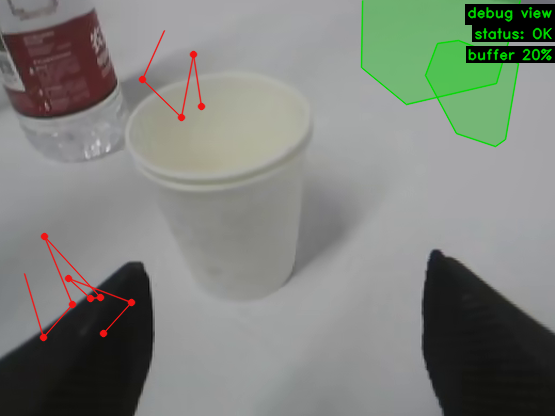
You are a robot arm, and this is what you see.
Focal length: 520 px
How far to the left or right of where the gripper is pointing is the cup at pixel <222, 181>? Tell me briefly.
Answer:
Looks like 2.3 centimetres left.
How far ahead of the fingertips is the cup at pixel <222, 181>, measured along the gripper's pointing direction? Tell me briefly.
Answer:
Something like 7.6 centimetres.
